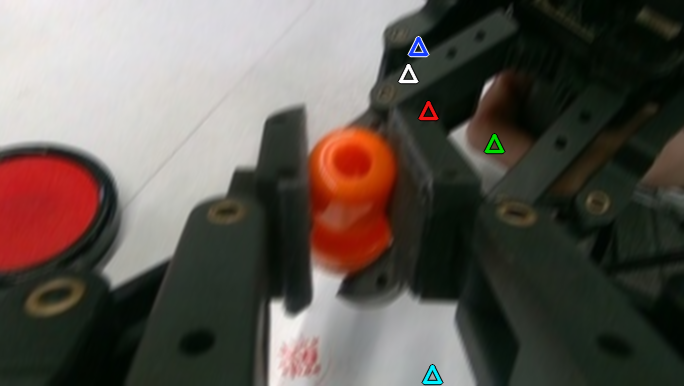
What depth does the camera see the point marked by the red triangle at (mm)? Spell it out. one hundred forty-five millimetres
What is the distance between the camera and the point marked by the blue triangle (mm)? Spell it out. one hundred forty-two millimetres
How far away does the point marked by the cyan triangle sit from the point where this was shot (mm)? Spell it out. one hundred seventy-three millimetres
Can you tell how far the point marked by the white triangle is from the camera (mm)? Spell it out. one hundred thirty-six millimetres
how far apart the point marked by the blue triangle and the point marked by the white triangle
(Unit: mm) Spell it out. thirteen millimetres
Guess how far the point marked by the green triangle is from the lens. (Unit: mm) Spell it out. one hundred eighty-three millimetres
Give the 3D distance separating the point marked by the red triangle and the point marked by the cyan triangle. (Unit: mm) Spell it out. one hundred millimetres
